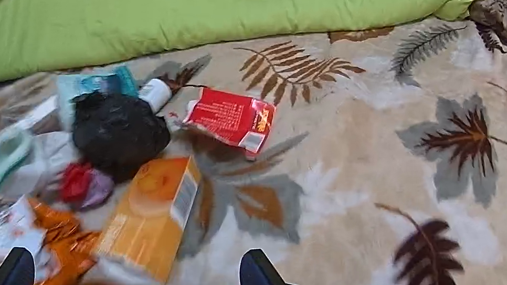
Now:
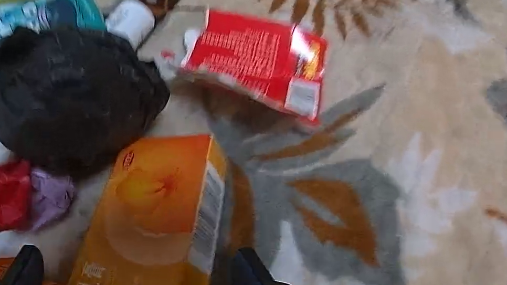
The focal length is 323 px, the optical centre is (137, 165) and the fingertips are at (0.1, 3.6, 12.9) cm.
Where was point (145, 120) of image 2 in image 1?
[156, 148]
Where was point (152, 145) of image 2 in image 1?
[159, 162]
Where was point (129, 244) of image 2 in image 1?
[140, 206]
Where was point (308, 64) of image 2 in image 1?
[260, 122]
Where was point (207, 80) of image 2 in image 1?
[196, 130]
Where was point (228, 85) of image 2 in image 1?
[208, 133]
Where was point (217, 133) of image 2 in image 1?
[197, 160]
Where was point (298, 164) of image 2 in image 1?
[244, 177]
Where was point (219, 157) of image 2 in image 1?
[195, 170]
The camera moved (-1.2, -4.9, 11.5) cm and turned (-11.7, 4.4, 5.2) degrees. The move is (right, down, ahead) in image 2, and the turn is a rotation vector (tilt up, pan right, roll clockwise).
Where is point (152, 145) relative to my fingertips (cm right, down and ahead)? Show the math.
In image 1: (159, 162)
Lens distortion: small
Without the rotation = (159, 162) rotated by (11.7, -4.4, -5.2) degrees = (131, 94)
Disparity in y = 94 - 145 = -51 px
Pixels from centre = 94 - 165 = -71 px
Depth = (focal length * move down - pixels from centre * move ahead) / disparity = (323 * (-4.9) - (-71) * 11.5) / (-51) = (-1582.7 - (-816.5)) / (-51) = -766.2 / (-51) = 15.0 cm
Right of the camera = (x - centre x) * depth / focal length = (152 - 137) * 15.0 / 323 = 0.7 cm
Down from the camera = (y - centre y) * depth / focal length = (145 - 165) * 15.0 / 323 = -0.9 cm
Offset = (right, down, depth) - fingertips = (0.7, -0.9, 15.0) - (0.1, 3.6, 12.9) = (0.6, -4.5, 2.1) cm
If I closed now, would that point be between the fingertips? no
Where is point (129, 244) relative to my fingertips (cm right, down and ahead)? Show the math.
In image 1: (140, 206)
Lens distortion: small
Without the rotation = (140, 206) rotated by (11.7, -4.4, -5.2) degrees = (116, 141)
Disparity in y = 141 - 244 = -103 px
Pixels from centre = 141 - 165 = -24 px
Depth = (focal length * move down - pixels from centre * move ahead) / disparity = (323 * (-4.9) - (-24) * 11.5) / (-103) = (-1582.7 - (-276)) / (-103) = -1306.7 / (-103) = 12.7 cm
Right of the camera = (x - centre x) * depth / focal length = (129 - 137) * 12.7 / 323 = -0.3 cm
Down from the camera = (y - centre y) * depth / focal length = (244 - 165) * 12.7 / 323 = 3.1 cm
Offset = (right, down, depth) - fingertips = (-0.3, 3.1, 12.7) - (0.1, 3.6, 12.9) = (-0.4, -0.5, -0.2) cm
If I closed now, would that point be between the fingertips? yes
